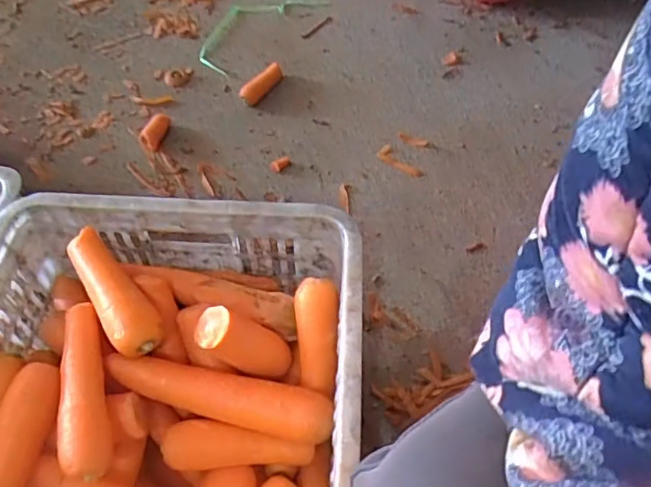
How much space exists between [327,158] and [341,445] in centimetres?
57.4

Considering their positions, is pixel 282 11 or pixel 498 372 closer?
pixel 498 372

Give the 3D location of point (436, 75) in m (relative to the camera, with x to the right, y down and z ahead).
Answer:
(0.202, -0.308, 0.994)

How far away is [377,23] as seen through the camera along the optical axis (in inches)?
40.14

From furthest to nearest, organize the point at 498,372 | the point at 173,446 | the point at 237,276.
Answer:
the point at 237,276 → the point at 173,446 → the point at 498,372

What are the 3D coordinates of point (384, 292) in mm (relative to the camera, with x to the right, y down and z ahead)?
(83, 69, 764)

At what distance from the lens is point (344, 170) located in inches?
34.62

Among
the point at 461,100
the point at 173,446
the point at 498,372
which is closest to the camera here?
the point at 498,372

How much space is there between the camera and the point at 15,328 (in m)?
0.503

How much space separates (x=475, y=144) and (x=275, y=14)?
1.381 feet

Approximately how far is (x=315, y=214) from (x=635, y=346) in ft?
1.060

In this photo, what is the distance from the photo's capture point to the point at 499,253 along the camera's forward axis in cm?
81.2

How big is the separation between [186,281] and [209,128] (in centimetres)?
42.6

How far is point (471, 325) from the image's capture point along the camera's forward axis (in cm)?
74.7

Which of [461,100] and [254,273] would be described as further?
[461,100]

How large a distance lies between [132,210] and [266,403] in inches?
8.66

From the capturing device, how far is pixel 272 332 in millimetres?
527

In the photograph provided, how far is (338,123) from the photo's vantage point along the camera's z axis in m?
0.913

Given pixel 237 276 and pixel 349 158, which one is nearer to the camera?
pixel 237 276

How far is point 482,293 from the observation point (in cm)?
77.2

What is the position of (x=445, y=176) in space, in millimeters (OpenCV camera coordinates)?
(192, -108, 885)

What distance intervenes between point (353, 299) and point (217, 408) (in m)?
0.157

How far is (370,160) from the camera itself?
0.890m
